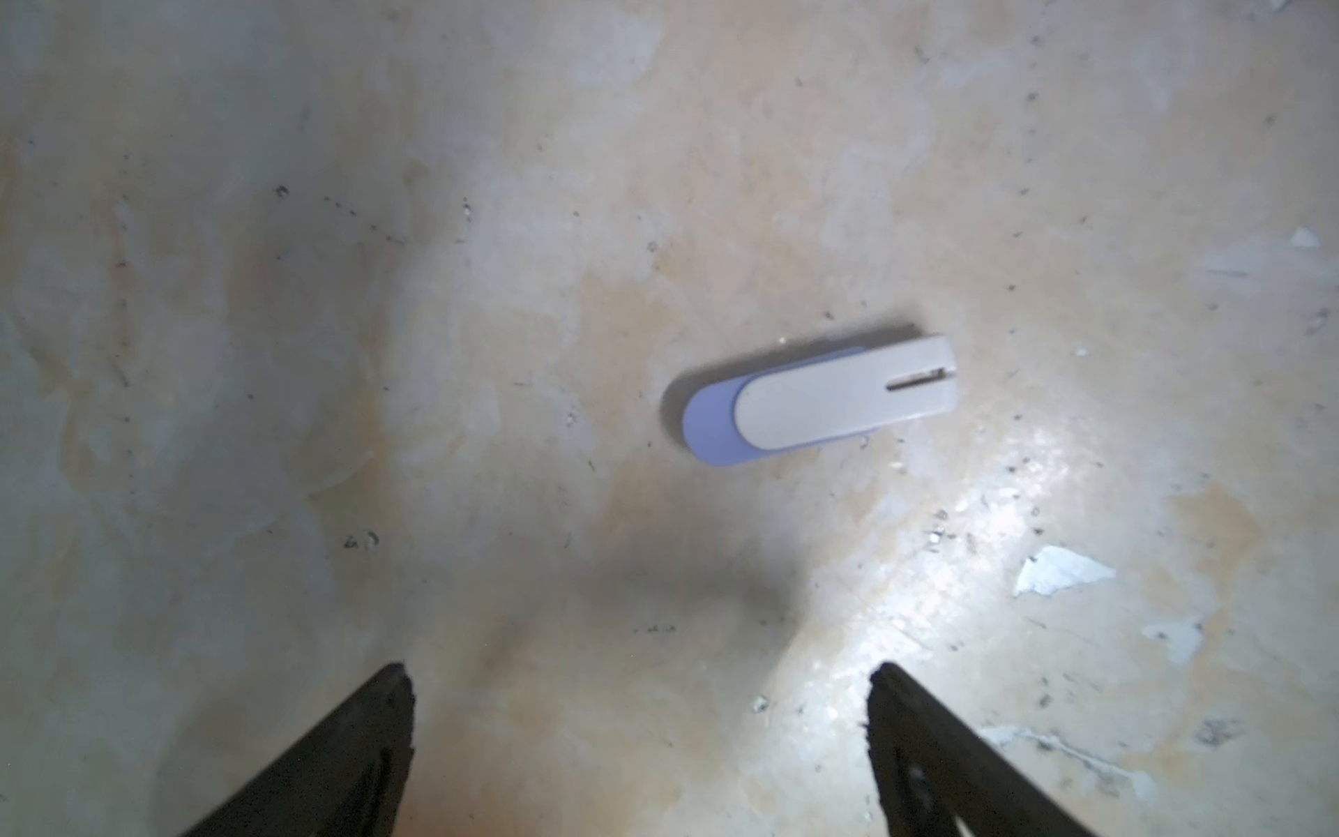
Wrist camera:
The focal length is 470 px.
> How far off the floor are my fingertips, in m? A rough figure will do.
0.03 meters.
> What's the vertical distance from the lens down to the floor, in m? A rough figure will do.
0.12 meters.
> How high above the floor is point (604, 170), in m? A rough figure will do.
0.00 meters.
